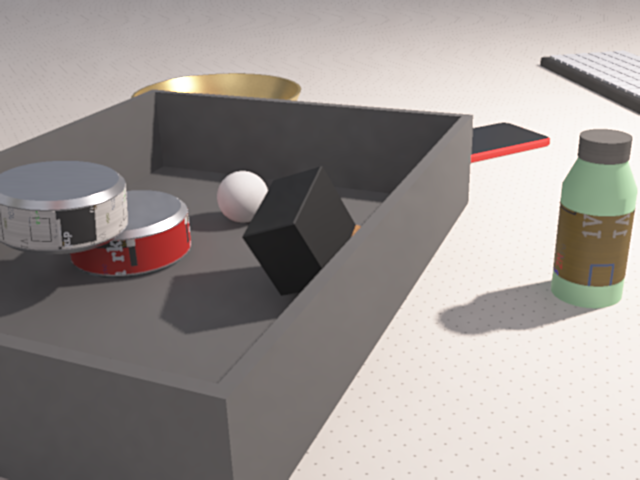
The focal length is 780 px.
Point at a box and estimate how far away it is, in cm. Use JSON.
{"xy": [298, 229], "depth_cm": 45.7}
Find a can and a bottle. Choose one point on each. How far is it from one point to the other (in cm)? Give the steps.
Can: at (61, 207), depth ≈ 46.6 cm
Bottle: at (595, 221), depth ≈ 45.9 cm
Gap in the image plane ≈ 31.7 cm
Depth gap = 46.6 − 45.9 = 0.7 cm
Total distance = √(gap in the image plane² + depth gap²) = √(31.7² + 0.7²) = 31.7 cm
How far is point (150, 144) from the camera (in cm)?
72.0
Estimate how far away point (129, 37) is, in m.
1.427
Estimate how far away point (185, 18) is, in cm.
161.9
